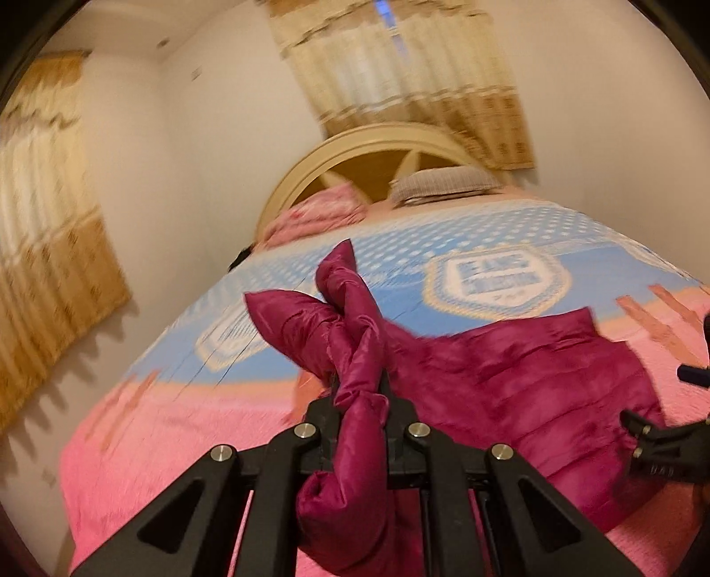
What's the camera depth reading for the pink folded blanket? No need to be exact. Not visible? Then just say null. Its depth is about 1.38 m.
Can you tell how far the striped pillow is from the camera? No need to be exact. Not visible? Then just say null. 1.33 m.
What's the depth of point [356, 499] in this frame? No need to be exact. Point [356, 499] sits about 0.06 m away.
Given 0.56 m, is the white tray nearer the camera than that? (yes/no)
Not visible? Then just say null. null
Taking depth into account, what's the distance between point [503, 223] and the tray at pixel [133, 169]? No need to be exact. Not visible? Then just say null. null
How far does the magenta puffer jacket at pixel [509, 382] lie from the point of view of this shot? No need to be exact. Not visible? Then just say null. Roughly 0.24 m from the viewpoint.
